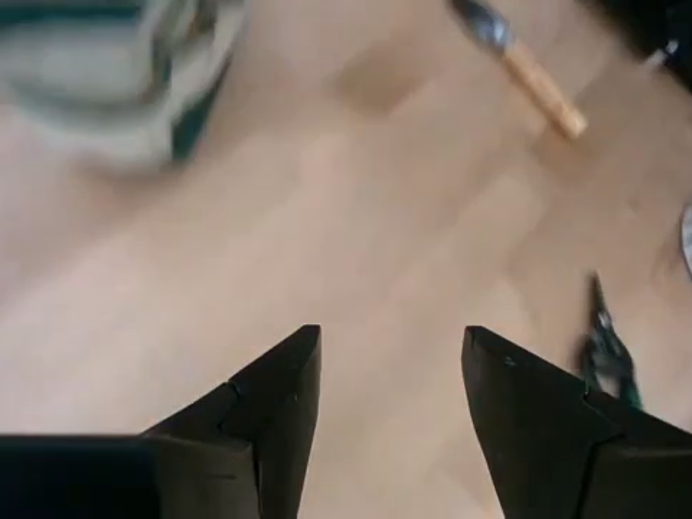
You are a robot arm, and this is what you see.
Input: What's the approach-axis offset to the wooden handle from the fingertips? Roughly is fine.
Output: 306 millimeters.
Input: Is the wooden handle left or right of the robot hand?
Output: Right.
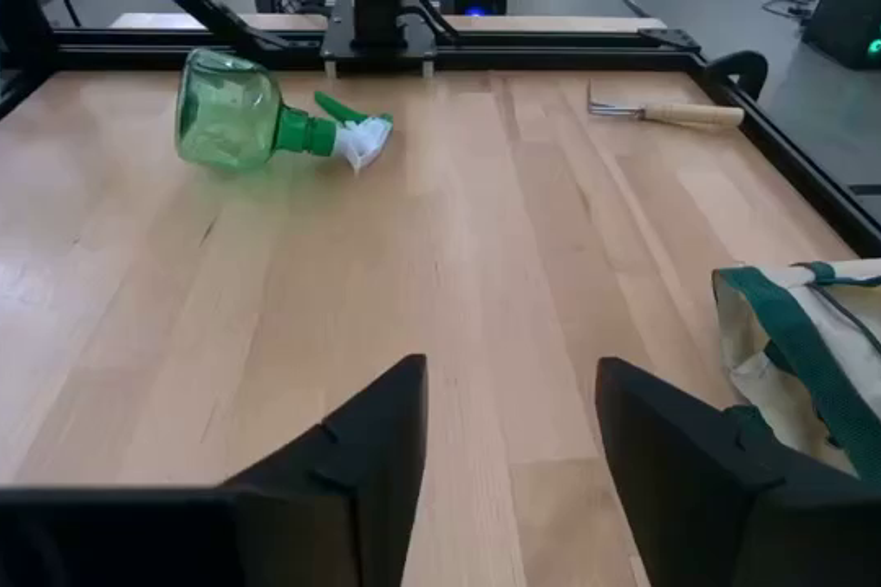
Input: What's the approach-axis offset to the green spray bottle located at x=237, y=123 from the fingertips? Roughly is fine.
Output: 328 millimeters.
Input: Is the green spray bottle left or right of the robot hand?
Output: Left.
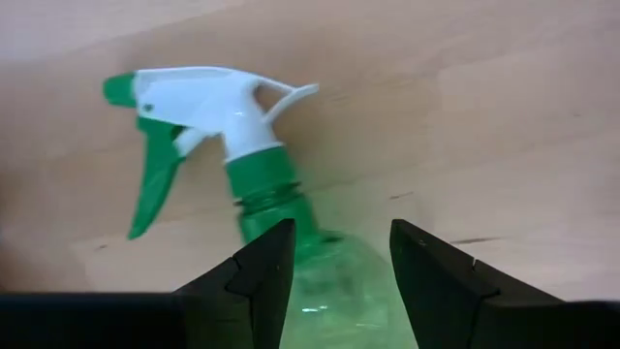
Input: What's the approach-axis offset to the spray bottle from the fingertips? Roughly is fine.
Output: 34 millimeters.
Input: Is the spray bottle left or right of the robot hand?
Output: Left.
